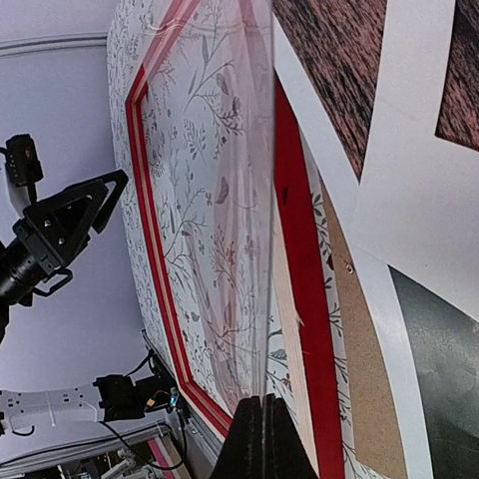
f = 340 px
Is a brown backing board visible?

Yep

